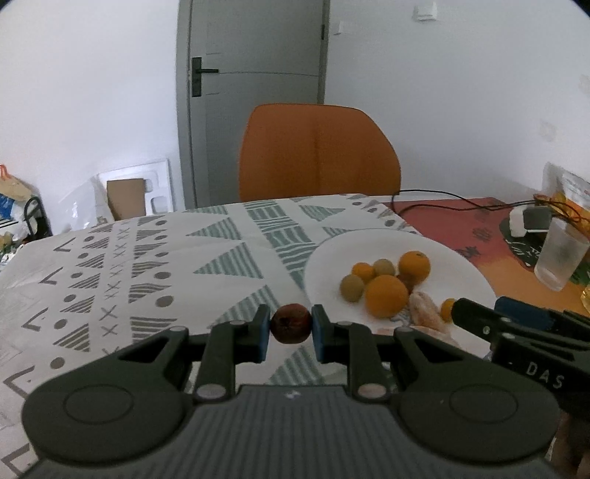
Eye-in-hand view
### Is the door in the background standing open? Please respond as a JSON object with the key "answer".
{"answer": "no"}

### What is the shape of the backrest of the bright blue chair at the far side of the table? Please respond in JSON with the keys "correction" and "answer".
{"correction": "The chair is orange-brown, not bright blue.", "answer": "Its backrest is broad, with rounded upper corners."}

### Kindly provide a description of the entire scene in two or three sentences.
A black gripper holds a small, dark reddish-brown round object above a table covered with a patterned cloth. On the table is a white plate bearing several orange and brownish round fruits, with cables and a translucent cup further to the right. An orange-brown chair stands behind the table, in front of a grey door and white walls.

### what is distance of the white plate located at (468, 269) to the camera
0.27 metres

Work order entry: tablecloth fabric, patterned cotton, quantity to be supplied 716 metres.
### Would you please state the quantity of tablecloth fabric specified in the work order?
716 metres

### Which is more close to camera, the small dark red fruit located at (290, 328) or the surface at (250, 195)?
the small dark red fruit located at (290, 328)

